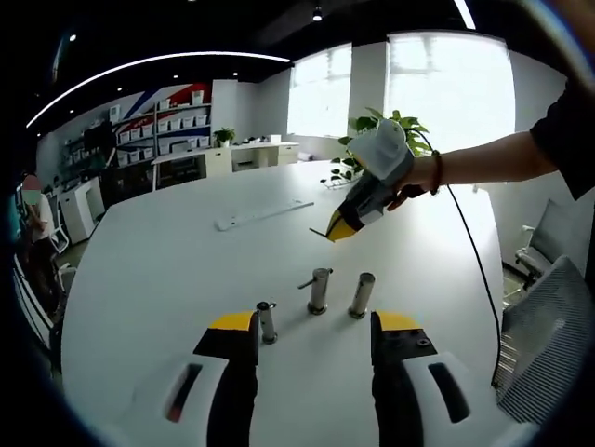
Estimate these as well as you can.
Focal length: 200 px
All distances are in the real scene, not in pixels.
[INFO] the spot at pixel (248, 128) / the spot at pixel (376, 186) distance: 565.3 centimeters
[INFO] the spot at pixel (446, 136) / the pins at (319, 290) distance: 256.3 centimeters
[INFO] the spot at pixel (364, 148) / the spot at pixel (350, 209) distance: 10.3 centimeters
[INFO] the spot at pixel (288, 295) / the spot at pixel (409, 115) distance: 274.3 centimeters
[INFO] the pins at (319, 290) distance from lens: 22.8 centimeters
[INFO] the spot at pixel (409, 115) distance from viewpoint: 207.4 centimeters
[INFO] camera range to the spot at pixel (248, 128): 488.4 centimeters
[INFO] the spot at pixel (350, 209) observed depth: 30.4 centimeters
